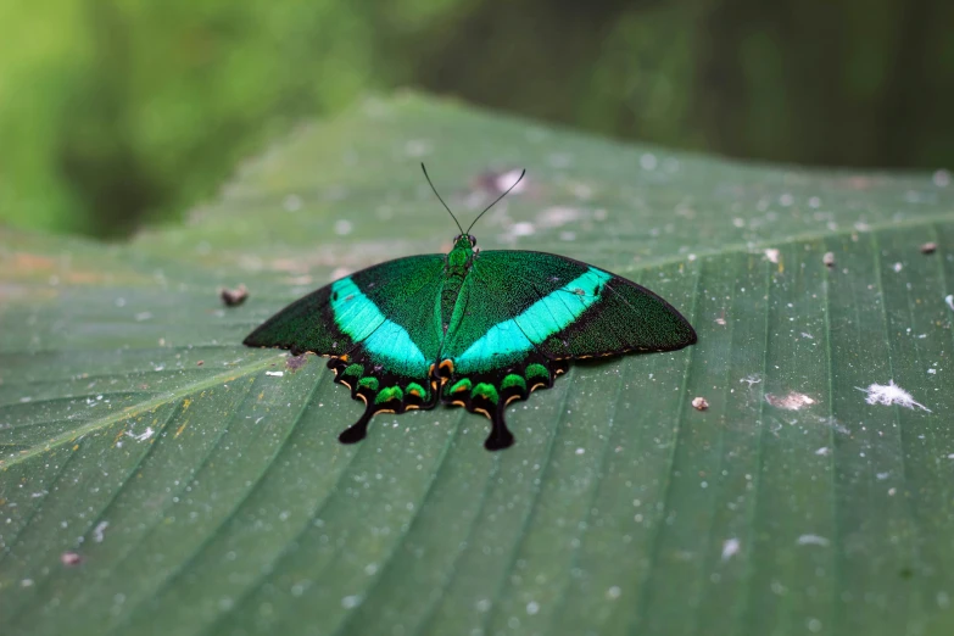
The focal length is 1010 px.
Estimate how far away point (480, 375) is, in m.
0.182
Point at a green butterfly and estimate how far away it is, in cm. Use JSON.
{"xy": [468, 328], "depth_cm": 19.0}
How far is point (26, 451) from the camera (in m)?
0.179
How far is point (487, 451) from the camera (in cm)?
17.1
